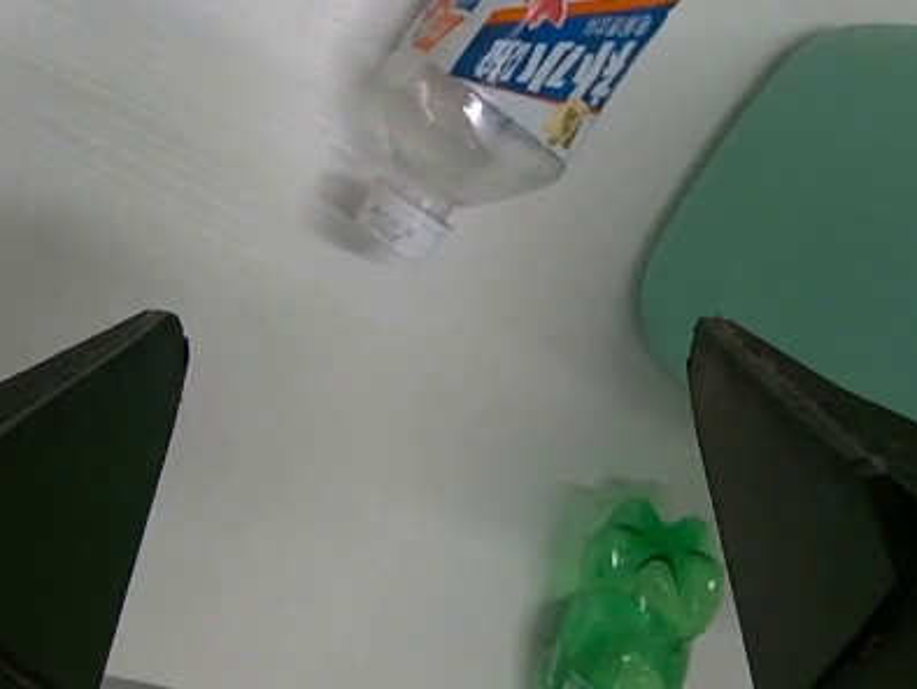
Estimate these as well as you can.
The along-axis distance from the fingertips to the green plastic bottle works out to 4 cm.
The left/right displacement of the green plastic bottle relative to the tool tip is 8 cm right.
